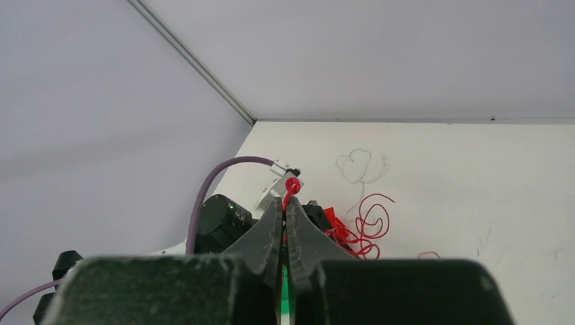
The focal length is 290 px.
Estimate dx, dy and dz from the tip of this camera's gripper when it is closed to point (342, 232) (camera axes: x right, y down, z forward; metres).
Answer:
(0.120, 0.129, 0.486)

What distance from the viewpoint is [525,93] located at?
1.837 feet

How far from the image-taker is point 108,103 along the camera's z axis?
826mm

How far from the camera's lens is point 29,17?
69.4cm

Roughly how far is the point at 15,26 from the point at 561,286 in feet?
3.871

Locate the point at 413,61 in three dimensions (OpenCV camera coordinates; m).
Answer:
(0.264, -0.217, 0.613)

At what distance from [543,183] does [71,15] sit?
1.118 m

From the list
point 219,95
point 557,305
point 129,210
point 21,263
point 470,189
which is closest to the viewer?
point 557,305

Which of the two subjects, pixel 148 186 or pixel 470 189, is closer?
pixel 470 189

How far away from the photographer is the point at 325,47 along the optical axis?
2.261ft

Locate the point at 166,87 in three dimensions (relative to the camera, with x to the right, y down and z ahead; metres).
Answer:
(-0.391, -0.251, 0.937)

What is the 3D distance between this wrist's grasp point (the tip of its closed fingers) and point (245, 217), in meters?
0.251

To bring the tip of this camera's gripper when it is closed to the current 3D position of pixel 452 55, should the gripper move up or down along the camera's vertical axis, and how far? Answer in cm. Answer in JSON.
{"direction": "up", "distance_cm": 22.9}

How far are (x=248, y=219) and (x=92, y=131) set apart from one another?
66.3cm

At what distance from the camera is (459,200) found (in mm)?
573

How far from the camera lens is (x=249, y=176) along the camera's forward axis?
38.87 inches

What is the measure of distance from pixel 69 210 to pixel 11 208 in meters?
0.114

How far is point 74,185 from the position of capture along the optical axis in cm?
79.1

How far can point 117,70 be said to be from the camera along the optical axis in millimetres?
832

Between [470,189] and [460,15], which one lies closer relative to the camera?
[460,15]

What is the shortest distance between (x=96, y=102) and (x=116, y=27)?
223 mm

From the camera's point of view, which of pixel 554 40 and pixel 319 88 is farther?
pixel 319 88

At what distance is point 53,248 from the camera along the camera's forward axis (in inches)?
30.38

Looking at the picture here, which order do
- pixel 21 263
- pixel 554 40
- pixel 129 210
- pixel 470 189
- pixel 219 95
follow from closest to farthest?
pixel 554 40 → pixel 470 189 → pixel 21 263 → pixel 129 210 → pixel 219 95

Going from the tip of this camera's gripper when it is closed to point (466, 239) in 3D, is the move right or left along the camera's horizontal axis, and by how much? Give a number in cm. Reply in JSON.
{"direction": "right", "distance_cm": 32.5}

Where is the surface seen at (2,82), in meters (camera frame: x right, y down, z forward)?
(-0.661, -0.190, 0.672)

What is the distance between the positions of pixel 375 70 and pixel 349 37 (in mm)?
101
